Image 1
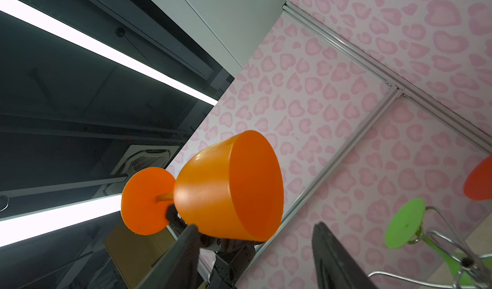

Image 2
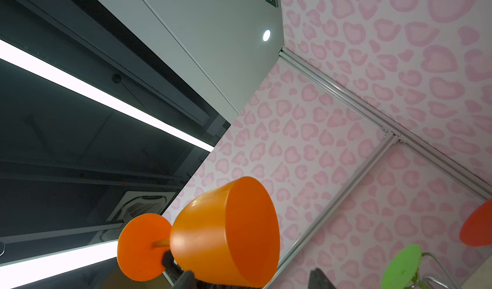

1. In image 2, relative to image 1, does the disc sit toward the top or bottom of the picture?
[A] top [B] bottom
[B] bottom
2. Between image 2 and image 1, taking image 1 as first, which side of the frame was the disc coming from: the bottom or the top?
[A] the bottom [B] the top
[B] the top
